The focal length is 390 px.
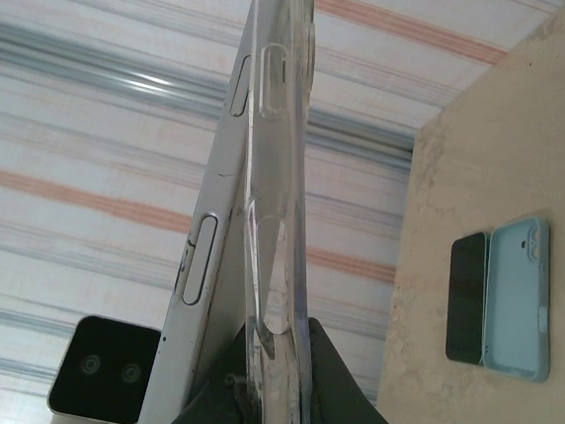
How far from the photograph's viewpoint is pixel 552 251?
35.7cm

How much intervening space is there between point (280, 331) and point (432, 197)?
1.978 ft

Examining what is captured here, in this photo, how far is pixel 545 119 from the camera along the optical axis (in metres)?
0.408

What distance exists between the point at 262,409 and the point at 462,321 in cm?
44.7

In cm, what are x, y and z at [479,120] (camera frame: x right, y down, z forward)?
(27.3, -12.8, 53.8)

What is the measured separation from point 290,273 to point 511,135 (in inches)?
18.94

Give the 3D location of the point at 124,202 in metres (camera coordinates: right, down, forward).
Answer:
(-0.292, -0.018, 0.715)

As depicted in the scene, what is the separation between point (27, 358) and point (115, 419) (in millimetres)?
611

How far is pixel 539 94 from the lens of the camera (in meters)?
0.426

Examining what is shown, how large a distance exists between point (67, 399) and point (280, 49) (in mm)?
166

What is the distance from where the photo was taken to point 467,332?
1.432ft

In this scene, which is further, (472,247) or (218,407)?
(472,247)

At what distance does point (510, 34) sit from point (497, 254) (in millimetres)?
277

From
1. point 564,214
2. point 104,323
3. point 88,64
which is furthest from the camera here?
point 88,64

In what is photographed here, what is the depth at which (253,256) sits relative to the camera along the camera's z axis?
75 millimetres

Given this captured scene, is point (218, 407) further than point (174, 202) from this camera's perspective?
No

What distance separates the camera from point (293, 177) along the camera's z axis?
0.079 m

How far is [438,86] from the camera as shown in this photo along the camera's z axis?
0.609m

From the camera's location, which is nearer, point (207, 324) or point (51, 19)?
point (207, 324)

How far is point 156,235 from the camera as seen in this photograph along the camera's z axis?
2.330 feet

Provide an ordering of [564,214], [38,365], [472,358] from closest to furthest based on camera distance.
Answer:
[564,214]
[472,358]
[38,365]

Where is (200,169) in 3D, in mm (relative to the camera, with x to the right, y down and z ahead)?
(-158, -82, 744)

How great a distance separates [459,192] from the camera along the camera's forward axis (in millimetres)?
542
